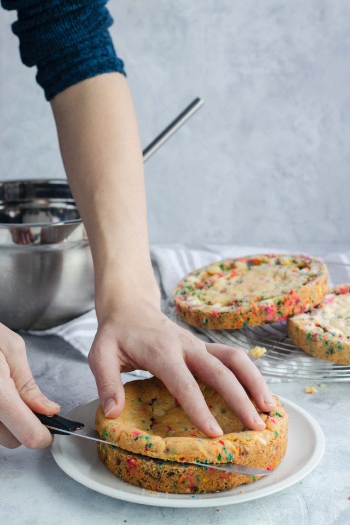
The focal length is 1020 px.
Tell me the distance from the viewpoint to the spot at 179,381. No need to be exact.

32 inches.

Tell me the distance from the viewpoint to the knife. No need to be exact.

32 inches.

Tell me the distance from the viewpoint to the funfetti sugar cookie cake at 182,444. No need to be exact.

30 inches.

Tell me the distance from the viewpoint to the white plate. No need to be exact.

31 inches.

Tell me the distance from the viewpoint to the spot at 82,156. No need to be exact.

40 inches.

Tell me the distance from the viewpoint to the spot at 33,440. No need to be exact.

31 inches.

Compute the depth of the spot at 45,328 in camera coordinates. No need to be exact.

46 inches.

